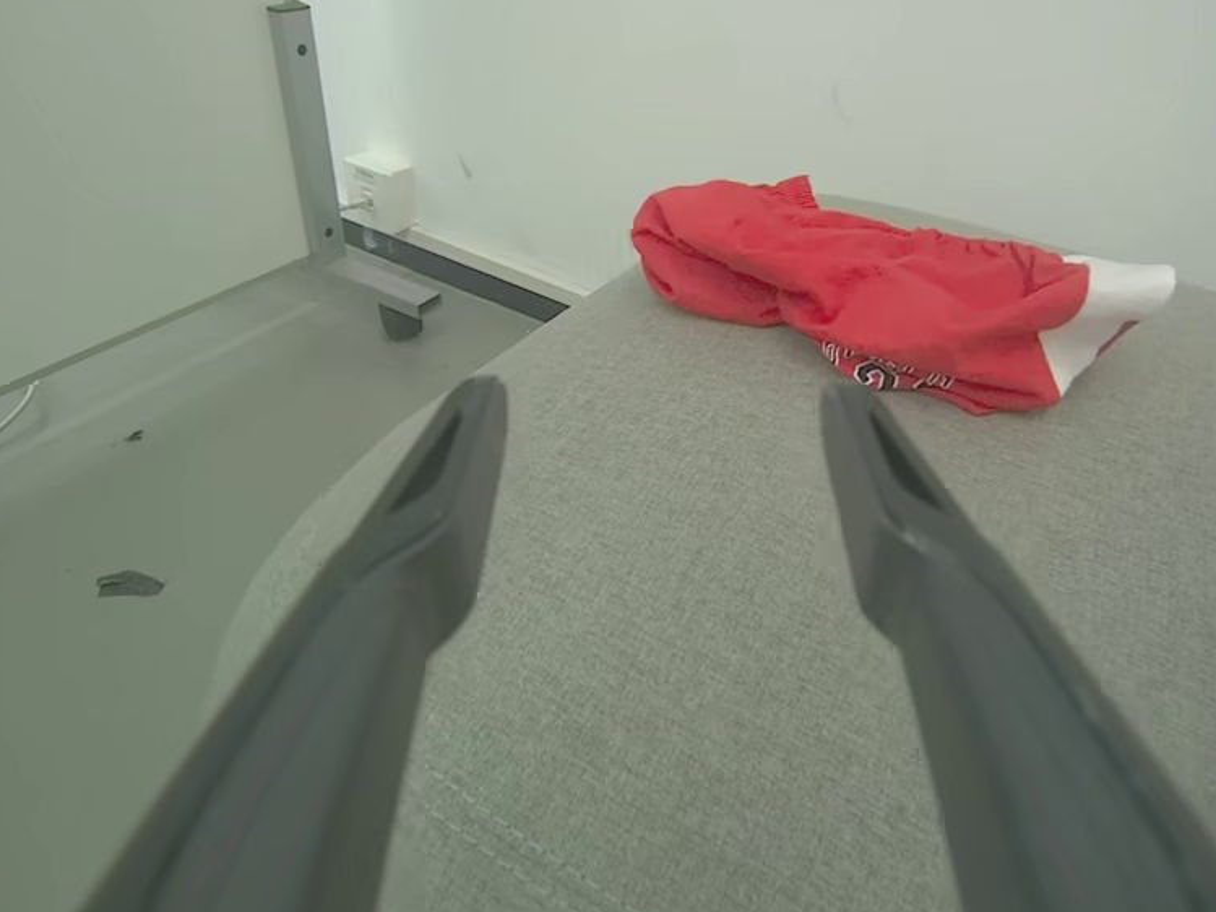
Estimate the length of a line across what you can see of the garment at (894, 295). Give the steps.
Actual span ~ 23.1 cm
Endpoints: (632, 231), (1105, 348)
Apparent span = sqrt((1105 - 632)**2 + (348 - 231)**2) = 487 px
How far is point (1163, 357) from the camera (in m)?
0.375
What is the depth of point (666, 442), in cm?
32.6
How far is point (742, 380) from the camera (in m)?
0.360
